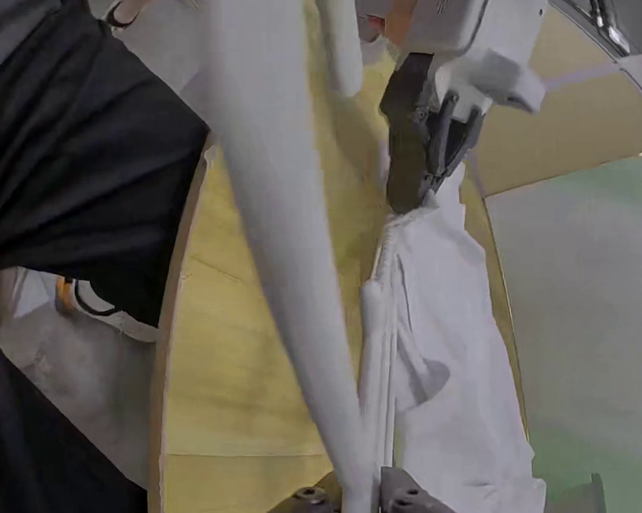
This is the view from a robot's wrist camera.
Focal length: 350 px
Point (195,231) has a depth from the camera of 14.2 cm.
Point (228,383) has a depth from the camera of 12.7 cm.
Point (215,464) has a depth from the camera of 10.7 cm.
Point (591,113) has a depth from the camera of 81.0 cm.
